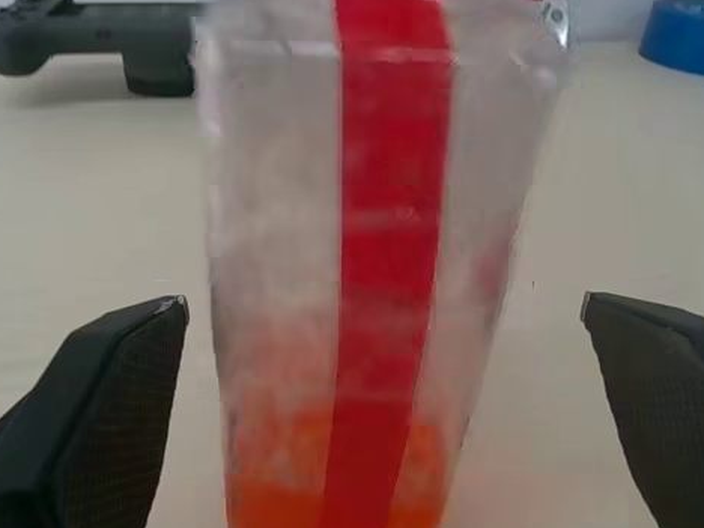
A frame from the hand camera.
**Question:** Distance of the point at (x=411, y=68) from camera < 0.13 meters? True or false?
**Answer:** True

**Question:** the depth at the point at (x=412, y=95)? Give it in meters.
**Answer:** 0.06

